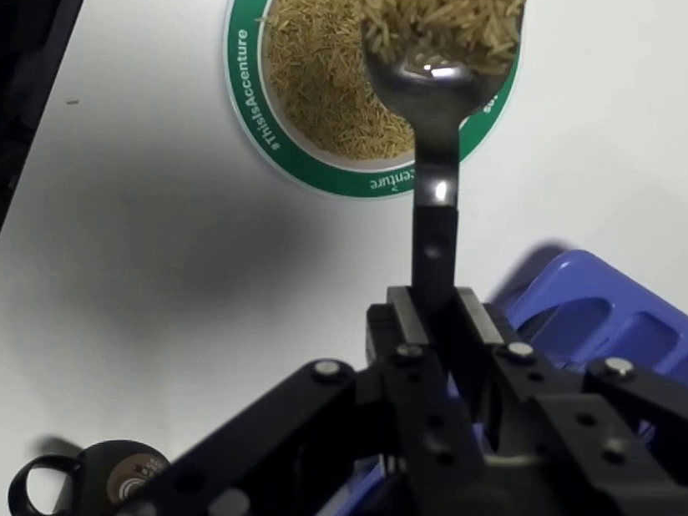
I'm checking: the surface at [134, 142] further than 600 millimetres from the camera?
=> No
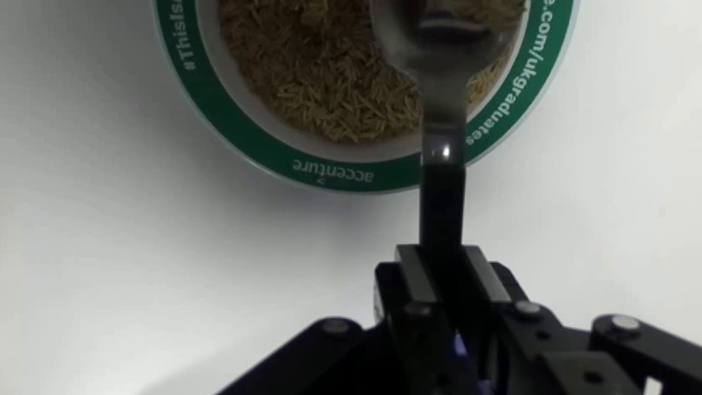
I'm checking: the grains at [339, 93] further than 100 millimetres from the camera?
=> Yes
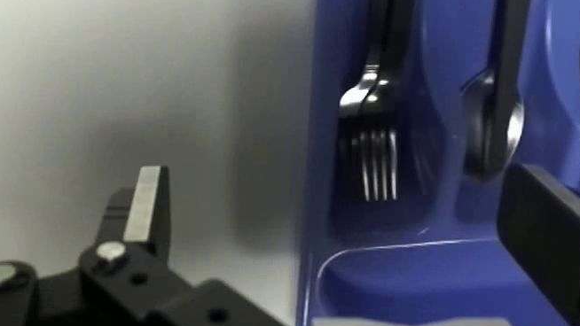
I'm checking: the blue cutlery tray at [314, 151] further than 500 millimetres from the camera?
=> No
